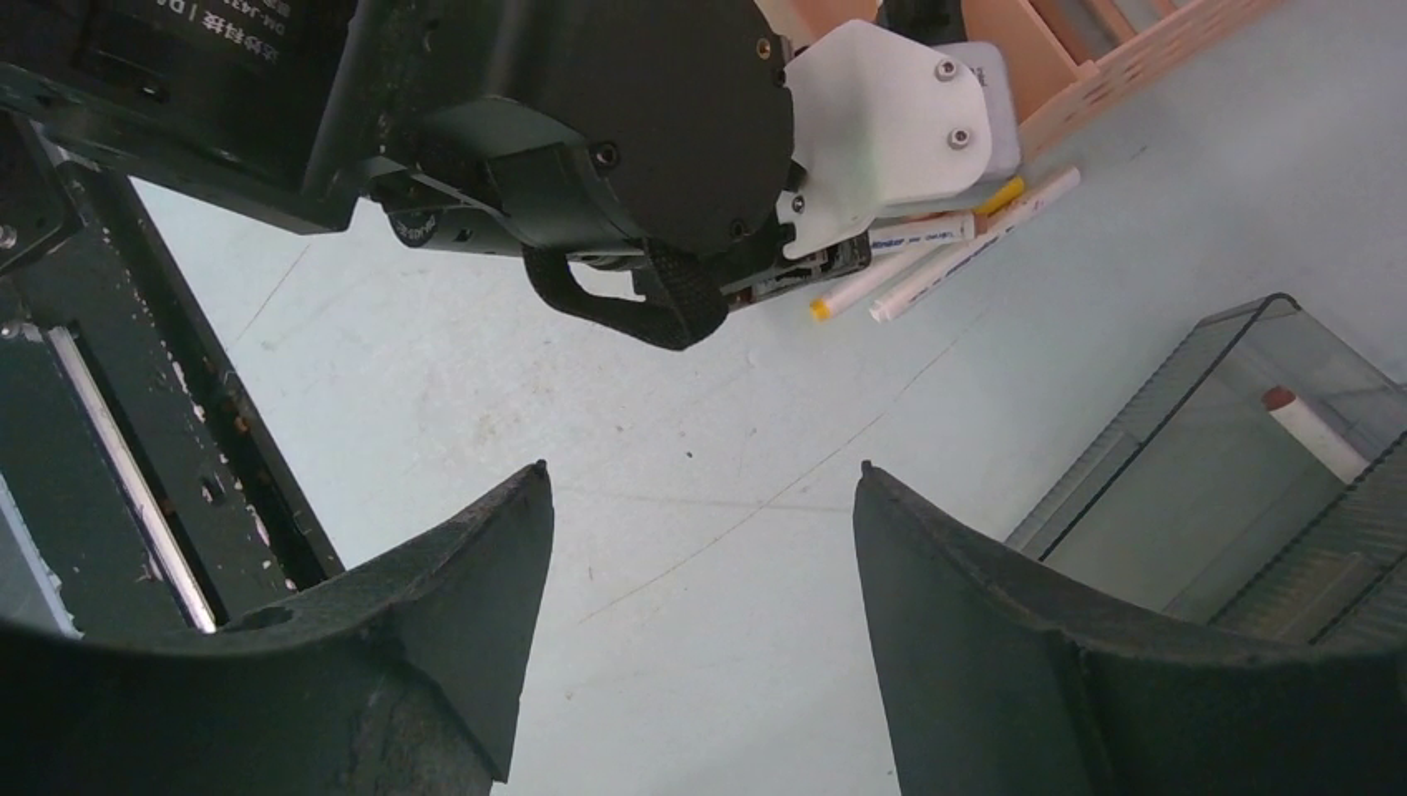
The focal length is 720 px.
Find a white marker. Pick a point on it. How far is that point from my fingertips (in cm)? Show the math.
Where the fingertips would meet: pixel (701, 479), depth ≈ 14.9 cm
White marker: pixel (896, 302), depth ≈ 35.6 cm
Forward = object depth - fingertip depth = 35.6 - 14.9 = 20.7 cm
Right of the fingertips ≈ 9.5 cm
Down from the fingertips ≈ -6.5 cm
Straight-line distance = sqrt(forward^2 + right^2 + down^2) = sqrt(20.7^2 + 9.5^2 + (-6.5)^2) = 23.7 cm
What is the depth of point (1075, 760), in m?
0.062
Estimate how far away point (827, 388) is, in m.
0.365
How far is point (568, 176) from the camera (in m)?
0.135
